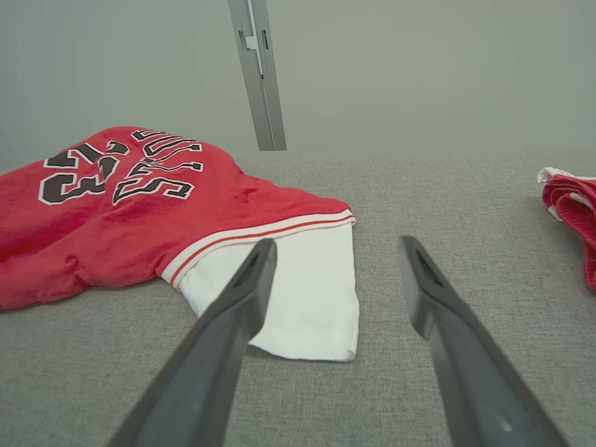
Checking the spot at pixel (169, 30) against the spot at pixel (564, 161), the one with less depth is the spot at pixel (564, 161).
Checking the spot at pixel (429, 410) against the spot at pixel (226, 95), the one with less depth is the spot at pixel (429, 410).
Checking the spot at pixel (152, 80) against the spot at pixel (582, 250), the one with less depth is the spot at pixel (582, 250).
